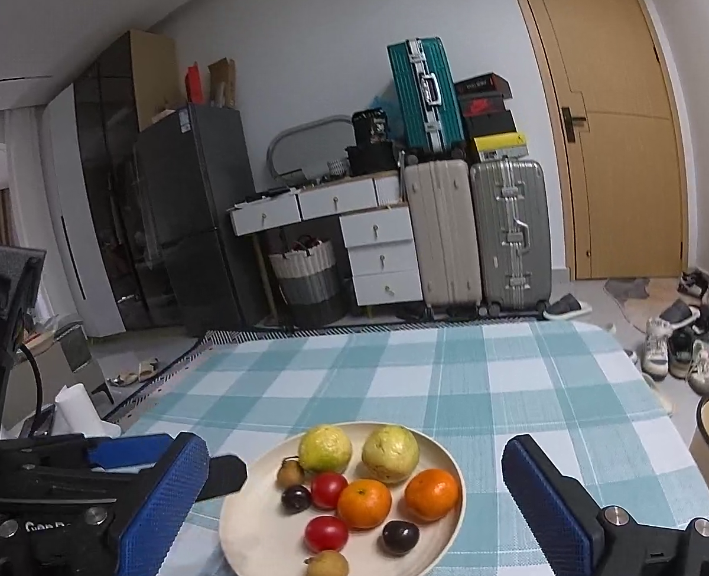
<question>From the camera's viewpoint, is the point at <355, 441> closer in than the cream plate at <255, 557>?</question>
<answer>no</answer>
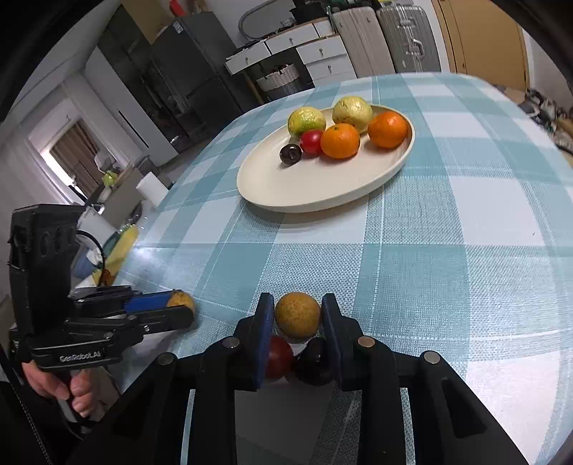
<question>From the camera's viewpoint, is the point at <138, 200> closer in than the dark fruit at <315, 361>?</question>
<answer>no</answer>
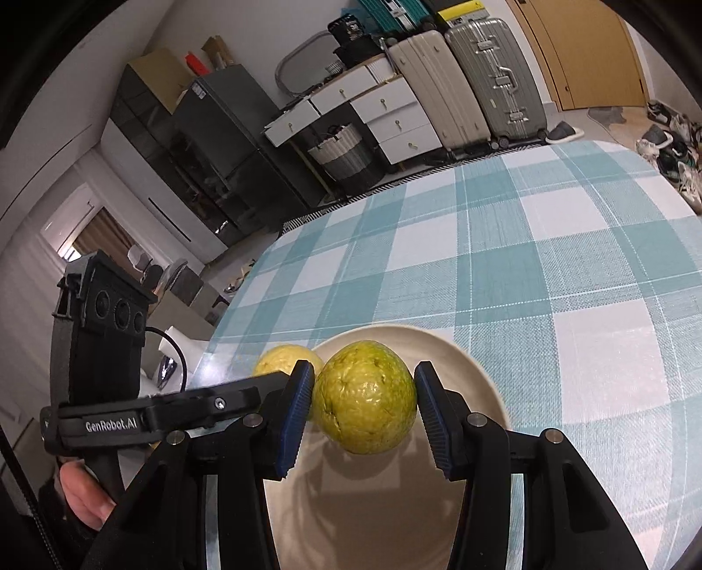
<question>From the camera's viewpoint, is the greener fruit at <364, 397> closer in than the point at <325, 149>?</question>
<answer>yes</answer>
